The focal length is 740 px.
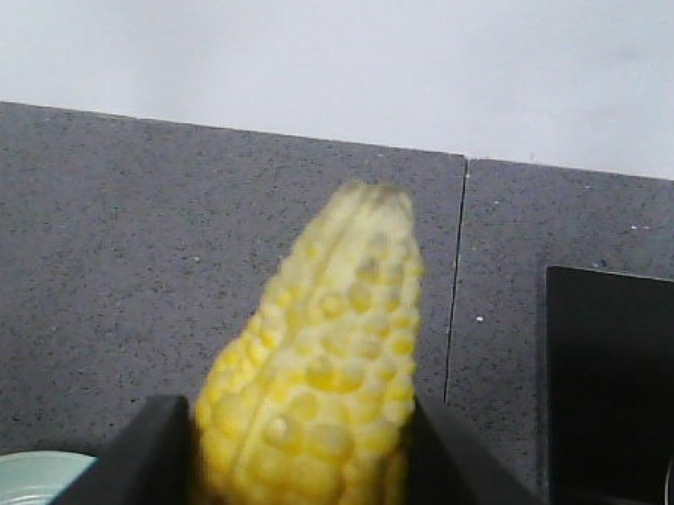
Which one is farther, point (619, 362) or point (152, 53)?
point (152, 53)

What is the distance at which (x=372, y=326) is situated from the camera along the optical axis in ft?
0.355

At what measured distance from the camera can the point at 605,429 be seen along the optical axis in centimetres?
45.1

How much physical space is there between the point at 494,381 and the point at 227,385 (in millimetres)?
387

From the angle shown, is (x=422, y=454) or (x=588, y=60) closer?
(x=422, y=454)

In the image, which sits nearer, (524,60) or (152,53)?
(524,60)

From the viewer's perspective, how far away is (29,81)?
625mm

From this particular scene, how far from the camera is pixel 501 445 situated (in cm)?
44.7

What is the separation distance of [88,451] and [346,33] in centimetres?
33.1

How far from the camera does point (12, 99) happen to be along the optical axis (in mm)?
646

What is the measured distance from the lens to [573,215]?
566mm

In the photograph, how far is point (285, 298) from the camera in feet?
0.373

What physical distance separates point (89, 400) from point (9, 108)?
1.027 feet

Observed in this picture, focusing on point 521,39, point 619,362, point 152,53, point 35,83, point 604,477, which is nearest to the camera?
point 604,477

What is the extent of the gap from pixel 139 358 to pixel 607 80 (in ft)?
1.215

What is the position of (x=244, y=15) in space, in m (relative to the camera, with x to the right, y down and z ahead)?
(-0.067, -0.171, 0.540)

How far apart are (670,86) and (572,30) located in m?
0.082

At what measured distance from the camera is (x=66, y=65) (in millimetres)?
605

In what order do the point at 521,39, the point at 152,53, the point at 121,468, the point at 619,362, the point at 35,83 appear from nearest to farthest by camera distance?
the point at 121,468, the point at 619,362, the point at 521,39, the point at 152,53, the point at 35,83

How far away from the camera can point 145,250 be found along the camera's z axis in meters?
0.540

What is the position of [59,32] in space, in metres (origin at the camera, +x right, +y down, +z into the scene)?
(-0.217, -0.172, 0.580)

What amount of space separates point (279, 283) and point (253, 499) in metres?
0.033

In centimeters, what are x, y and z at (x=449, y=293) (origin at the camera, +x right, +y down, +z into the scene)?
(7.7, 2.9, 51.8)
